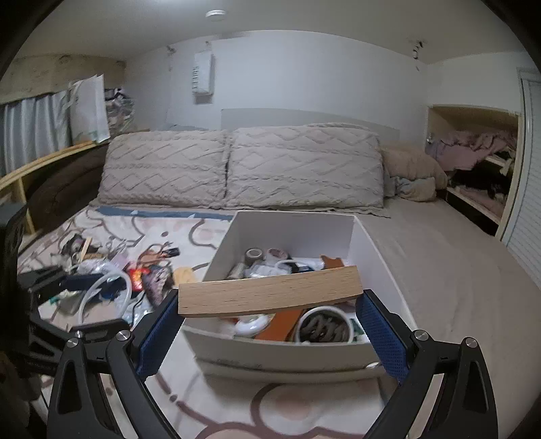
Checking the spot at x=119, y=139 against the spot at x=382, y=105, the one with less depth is the spot at x=119, y=139.
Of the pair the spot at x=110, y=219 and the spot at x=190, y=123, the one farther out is the spot at x=190, y=123.
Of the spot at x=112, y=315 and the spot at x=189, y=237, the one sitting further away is the spot at x=189, y=237.
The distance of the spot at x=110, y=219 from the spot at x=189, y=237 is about 363 mm.
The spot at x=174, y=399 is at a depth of 184 mm.
